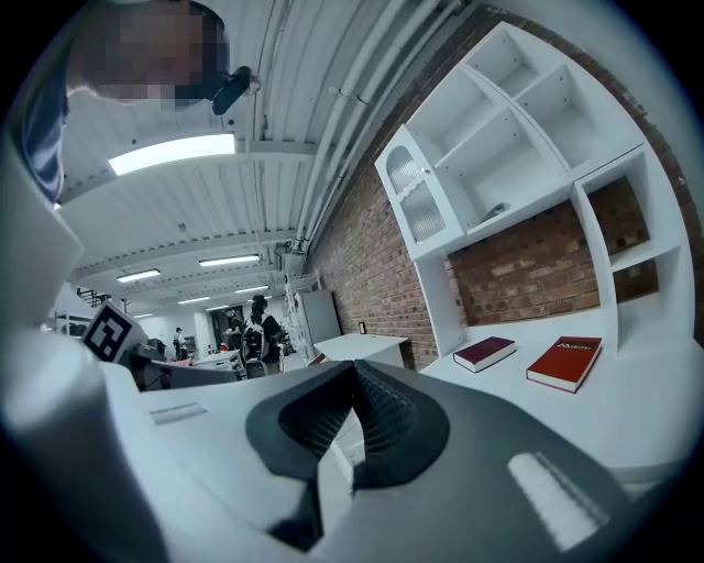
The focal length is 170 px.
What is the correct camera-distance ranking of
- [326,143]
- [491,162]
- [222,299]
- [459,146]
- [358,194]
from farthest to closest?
[222,299]
[358,194]
[326,143]
[491,162]
[459,146]

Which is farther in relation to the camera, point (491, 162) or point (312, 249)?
point (312, 249)

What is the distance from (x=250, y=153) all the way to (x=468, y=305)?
83.60 inches

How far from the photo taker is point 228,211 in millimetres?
2065

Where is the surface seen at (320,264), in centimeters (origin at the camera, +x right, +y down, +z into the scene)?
(-62.8, -28.2, 311.5)

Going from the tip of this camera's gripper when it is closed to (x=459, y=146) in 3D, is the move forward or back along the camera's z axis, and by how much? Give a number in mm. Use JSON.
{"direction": "forward", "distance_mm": 353}

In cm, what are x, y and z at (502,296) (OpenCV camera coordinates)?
(73.7, 8.5, 65.8)

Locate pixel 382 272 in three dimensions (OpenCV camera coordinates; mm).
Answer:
(265, -65, 1514)

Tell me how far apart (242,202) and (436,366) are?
9.268 feet

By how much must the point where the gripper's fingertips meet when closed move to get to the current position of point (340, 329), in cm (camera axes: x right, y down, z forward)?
(-20.7, 76.7, 252.6)

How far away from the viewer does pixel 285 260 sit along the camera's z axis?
3.75 m

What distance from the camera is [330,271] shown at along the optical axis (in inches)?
106.02

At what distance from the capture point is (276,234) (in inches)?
117.85

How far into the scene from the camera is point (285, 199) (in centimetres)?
224.8

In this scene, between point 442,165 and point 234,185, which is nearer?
point 442,165

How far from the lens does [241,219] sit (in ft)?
7.66

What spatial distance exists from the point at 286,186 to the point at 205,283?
12.845 ft

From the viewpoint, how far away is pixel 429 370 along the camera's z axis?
2.081ft

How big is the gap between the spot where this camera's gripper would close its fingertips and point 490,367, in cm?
67.6

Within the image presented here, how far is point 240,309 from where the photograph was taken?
4797 mm

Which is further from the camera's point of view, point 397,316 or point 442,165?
point 397,316

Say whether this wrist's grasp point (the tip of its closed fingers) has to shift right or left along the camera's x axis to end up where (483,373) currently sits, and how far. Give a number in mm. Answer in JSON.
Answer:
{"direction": "right", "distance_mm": 466}

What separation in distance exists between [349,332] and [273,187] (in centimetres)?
234.7

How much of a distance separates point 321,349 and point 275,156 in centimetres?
205.1

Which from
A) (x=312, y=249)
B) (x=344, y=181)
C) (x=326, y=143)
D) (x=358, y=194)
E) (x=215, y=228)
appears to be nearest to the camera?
(x=326, y=143)

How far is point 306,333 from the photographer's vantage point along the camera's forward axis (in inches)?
95.75

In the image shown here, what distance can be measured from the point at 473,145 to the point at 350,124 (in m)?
1.07
